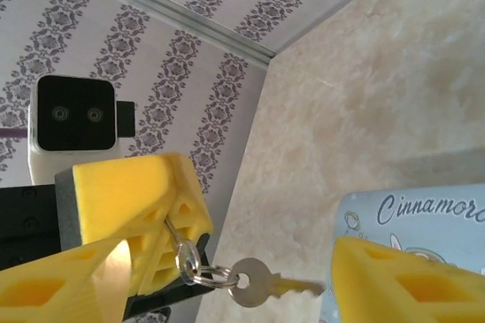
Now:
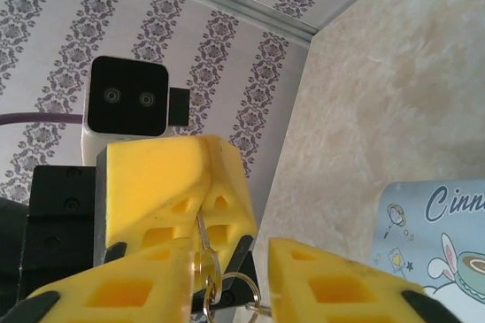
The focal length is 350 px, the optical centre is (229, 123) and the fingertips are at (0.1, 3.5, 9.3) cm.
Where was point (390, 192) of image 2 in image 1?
[347, 201]
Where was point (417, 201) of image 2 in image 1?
[370, 208]
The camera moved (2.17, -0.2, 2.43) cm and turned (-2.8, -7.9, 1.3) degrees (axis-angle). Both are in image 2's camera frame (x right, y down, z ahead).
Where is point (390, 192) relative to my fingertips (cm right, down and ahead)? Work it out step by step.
In image 1: (347, 201)
Lens distortion: small, but the parallax is too slight for a reliable depth
Estimated depth ≈ 26.1 cm
Right of the camera ≈ 12.2 cm
Down from the camera ≈ 5.2 cm
From the fingertips = (right, down, depth) - fingertips = (12.2, 5.2, 26.1) - (0.1, 3.5, 9.3) = (12.1, 1.7, 16.8) cm
If I closed now, would that point be between the fingertips? no
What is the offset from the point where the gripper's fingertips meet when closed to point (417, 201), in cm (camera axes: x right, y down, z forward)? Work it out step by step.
In image 1: (370, 208)
Lens distortion: small, but the parallax is too slight for a reliable depth
Estimated depth ≈ 23.3 cm
Right of the camera ≈ 12.7 cm
Down from the camera ≈ 5.3 cm
From the fingertips = (right, down, depth) - fingertips = (12.7, 5.3, 23.3) - (0.1, 3.5, 9.3) = (12.6, 1.8, 14.0) cm
If I closed now, would that point be between the fingertips? no
